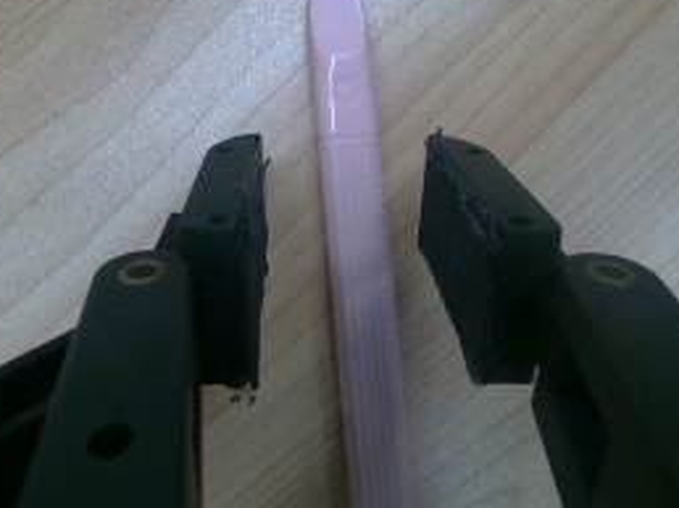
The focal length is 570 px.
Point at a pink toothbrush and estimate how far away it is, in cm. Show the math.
Position in the image: (346, 219)
Opposite edges: (325, 195), (380, 190)
Size in pixels = √((380 − 325)² + (195 − 190)²) = 55 px
Actual size ≈ 1.2 cm
Distance from the camera = focal length × actual size ÷ size in pixels = 570 × 1.2 ÷ 55 = 12.4 cm
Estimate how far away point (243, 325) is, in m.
0.08
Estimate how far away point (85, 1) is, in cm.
12.1
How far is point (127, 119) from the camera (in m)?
0.12
